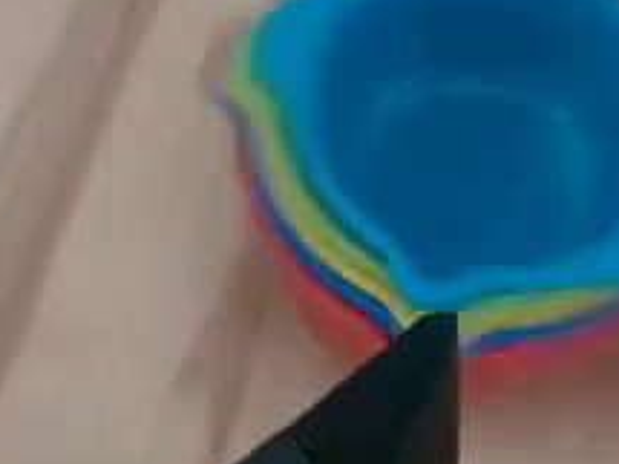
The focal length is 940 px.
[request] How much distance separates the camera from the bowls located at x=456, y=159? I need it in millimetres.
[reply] Somewhere near 173 millimetres.
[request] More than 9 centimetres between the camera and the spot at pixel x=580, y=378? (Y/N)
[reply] Y.
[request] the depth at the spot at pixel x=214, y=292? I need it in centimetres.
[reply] Somewhere near 21 centimetres.
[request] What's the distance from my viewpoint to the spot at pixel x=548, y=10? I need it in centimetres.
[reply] Approximately 16 centimetres.
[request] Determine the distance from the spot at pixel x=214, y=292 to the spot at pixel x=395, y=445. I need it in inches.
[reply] It comes to 6 inches.
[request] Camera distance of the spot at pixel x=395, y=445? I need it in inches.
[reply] Around 3 inches.
